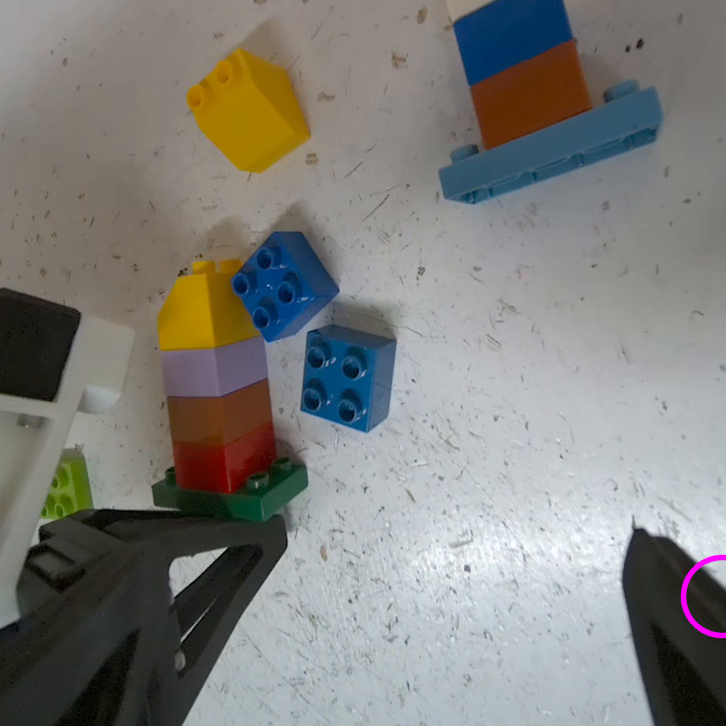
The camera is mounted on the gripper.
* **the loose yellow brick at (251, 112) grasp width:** 4.1 cm
